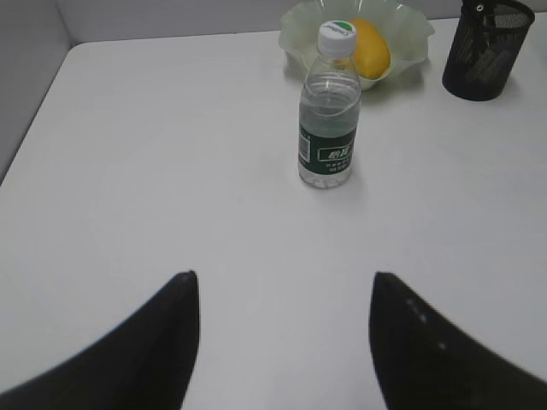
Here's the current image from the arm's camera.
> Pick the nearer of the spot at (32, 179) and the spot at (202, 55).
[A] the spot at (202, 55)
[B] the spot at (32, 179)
B
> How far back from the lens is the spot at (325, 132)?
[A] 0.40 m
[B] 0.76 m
A
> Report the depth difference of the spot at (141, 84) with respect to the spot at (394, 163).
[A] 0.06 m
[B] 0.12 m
B
